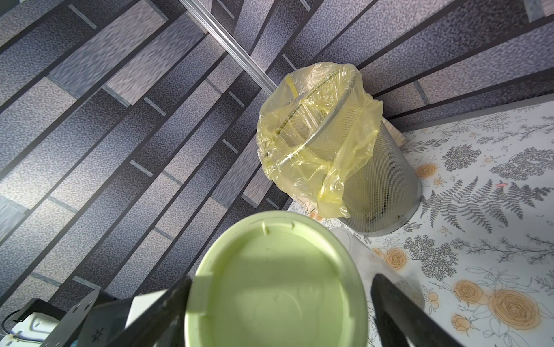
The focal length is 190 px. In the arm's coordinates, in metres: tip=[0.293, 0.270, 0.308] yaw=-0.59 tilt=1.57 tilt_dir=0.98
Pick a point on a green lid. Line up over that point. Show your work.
Green lid: pixel (278, 288)
Spot straight below the gripper: (280, 285)
Gap right in the picture: about 0.000 m
Gap up in the picture: about -0.002 m
Picture right, in the arm's axes = (cos(yaw), sin(yaw)) = (cos(-0.59), sin(-0.59)) = (0.831, -0.556)
Picture up, in the arm's axes = (-sin(yaw), cos(yaw)) = (0.556, 0.831)
Move = gap right * picture right + gap up * picture up = 0.000 * (0.831, -0.556) + (-0.002) * (0.556, 0.831) = (-0.001, -0.002) m
Target = tip + move = (0.293, 0.270) + (-0.001, -0.002) = (0.292, 0.268) m
Distance to move = sqrt((-0.001)^2 + (-0.002)^2) = 0.002 m
Lined up before moving (within 0.02 m)? 0.002 < 0.02, so yes
